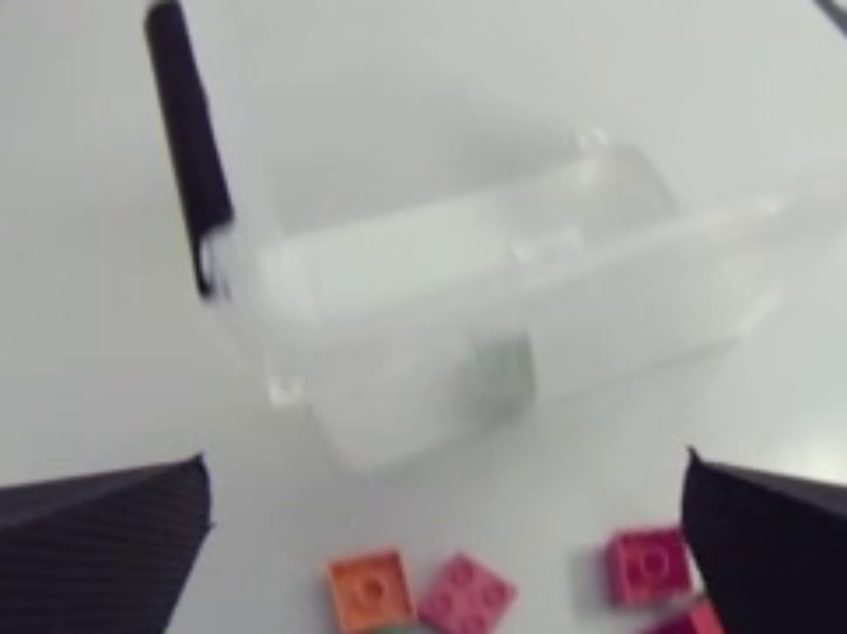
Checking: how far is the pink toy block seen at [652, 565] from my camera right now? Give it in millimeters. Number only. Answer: 323
